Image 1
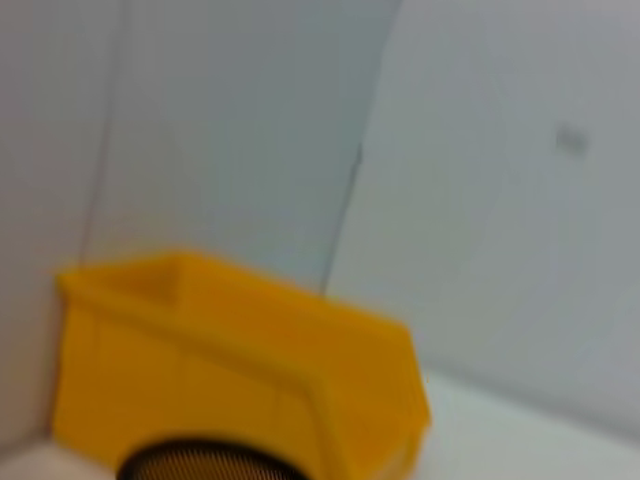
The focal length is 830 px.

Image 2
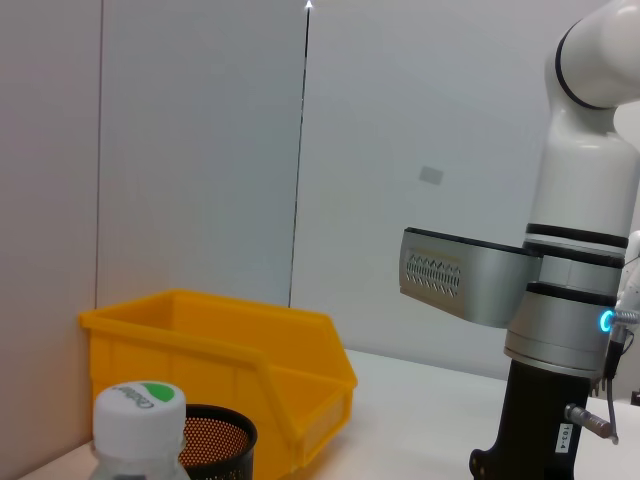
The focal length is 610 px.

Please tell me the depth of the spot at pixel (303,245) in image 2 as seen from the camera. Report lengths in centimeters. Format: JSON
{"estimate_cm": 90.8}
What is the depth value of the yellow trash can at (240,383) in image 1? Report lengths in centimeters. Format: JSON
{"estimate_cm": 45.4}
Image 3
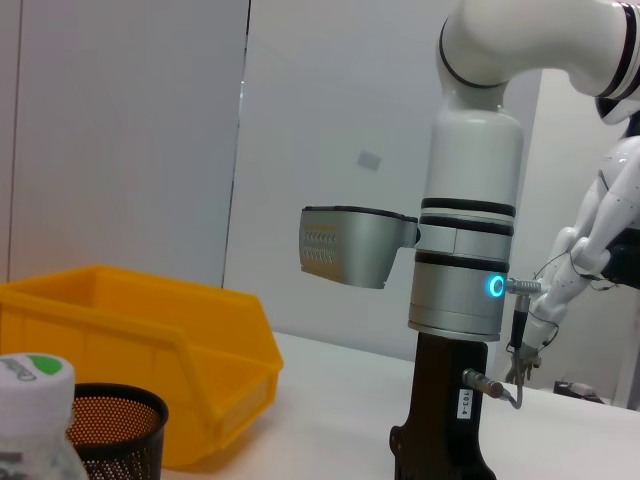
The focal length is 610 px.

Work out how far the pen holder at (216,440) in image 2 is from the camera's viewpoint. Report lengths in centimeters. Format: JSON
{"estimate_cm": 39.5}
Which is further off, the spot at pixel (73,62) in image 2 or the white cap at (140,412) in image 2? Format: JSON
{"estimate": "spot at pixel (73,62) in image 2"}
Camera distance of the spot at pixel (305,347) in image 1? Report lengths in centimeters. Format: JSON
{"estimate_cm": 57.4}
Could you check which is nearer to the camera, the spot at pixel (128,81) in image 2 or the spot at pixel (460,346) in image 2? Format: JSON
{"estimate": "spot at pixel (128,81) in image 2"}
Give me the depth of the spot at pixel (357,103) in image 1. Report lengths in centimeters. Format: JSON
{"estimate_cm": 82.4}
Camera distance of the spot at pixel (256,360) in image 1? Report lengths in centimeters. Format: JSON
{"estimate_cm": 44.5}
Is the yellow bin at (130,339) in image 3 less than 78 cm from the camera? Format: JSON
{"estimate": true}
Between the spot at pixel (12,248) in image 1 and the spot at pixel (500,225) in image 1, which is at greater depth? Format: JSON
{"estimate": "spot at pixel (500,225) in image 1"}
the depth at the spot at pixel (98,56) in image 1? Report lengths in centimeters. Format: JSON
{"estimate_cm": 47.5}
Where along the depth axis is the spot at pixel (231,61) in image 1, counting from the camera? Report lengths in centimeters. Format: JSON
{"estimate_cm": 60.0}
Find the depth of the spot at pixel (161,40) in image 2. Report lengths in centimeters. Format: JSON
{"estimate_cm": 59.2}
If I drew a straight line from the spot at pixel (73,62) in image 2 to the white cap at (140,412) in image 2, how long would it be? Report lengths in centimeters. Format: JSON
{"estimate_cm": 37.8}
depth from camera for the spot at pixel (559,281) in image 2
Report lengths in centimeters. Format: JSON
{"estimate_cm": 38.4}
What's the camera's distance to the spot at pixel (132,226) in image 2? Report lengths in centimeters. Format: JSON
{"estimate_cm": 58.4}
